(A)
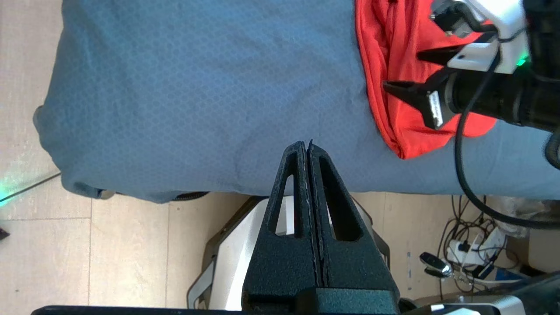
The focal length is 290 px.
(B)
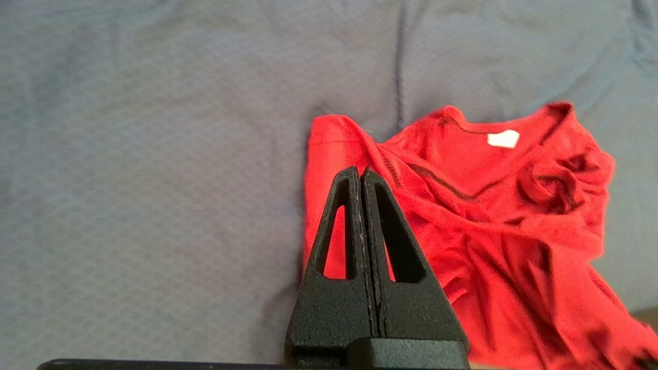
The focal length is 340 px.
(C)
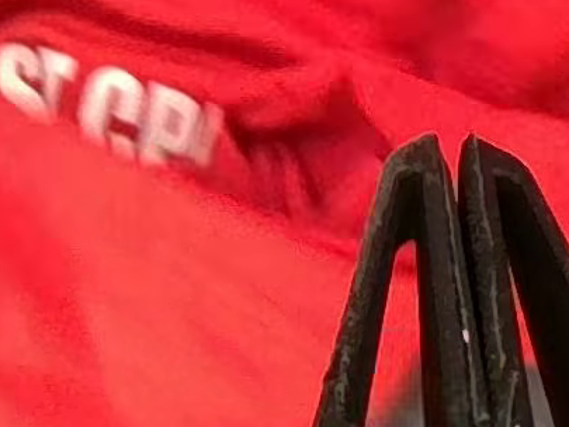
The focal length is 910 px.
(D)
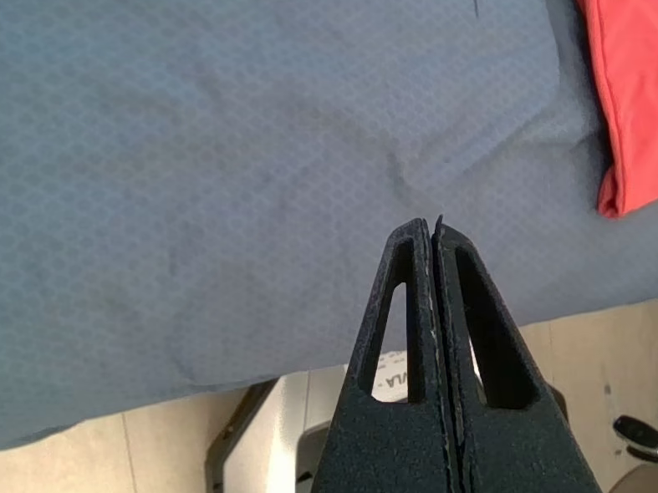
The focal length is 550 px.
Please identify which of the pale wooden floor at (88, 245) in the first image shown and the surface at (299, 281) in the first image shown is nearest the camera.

the surface at (299, 281) in the first image shown

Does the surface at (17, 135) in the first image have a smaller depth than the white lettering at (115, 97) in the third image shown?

no

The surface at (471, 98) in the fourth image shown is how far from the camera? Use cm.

32.8 cm

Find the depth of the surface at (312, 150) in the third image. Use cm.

18.2 cm

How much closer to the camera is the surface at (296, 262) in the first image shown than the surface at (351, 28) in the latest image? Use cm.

22.9 cm

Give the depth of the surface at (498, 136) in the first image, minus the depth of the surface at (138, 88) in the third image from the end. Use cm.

25.1 cm

